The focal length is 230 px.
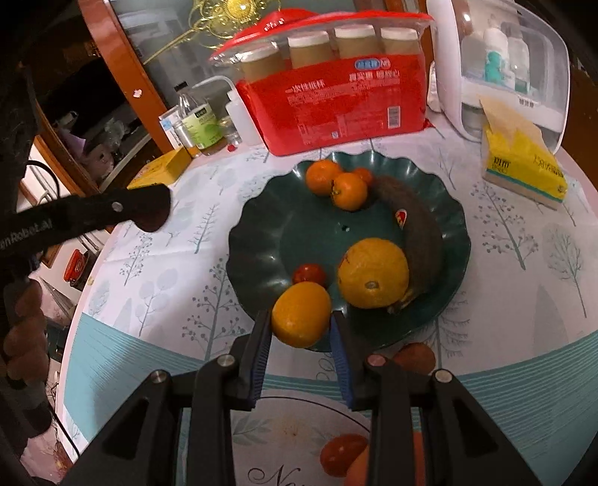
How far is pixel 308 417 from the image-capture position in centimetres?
14.4

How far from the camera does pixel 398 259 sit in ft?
0.478

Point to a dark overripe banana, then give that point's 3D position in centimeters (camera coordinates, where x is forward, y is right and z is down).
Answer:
(419, 224), at (17.3, 10.1, -2.7)

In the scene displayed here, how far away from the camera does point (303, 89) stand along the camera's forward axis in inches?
9.70

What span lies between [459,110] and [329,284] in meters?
0.333

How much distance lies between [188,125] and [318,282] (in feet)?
1.518

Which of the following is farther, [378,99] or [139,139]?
[139,139]

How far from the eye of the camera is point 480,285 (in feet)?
0.516

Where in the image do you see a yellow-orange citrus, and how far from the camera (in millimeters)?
(301, 314), 103 millimeters

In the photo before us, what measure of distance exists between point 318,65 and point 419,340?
0.322 m

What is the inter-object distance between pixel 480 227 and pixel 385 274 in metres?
0.148

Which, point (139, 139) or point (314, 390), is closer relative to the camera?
point (314, 390)

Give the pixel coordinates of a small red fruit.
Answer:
[309, 274]

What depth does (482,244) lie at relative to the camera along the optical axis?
0.176m

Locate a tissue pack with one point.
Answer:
(523,165)

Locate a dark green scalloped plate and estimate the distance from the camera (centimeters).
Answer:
(262, 239), 24.6 centimeters

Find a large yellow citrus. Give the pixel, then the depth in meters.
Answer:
(373,273), 0.147 meters

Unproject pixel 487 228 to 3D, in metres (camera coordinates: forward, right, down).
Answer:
(0.182, 0.201, -0.031)

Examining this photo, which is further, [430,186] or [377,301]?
[430,186]

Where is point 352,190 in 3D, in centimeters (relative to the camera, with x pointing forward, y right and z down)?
(21.3, 5.1, -6.5)

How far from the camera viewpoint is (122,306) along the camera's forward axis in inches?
10.90

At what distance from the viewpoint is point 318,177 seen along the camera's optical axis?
0.243 m

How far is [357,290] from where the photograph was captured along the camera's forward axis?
0.152m
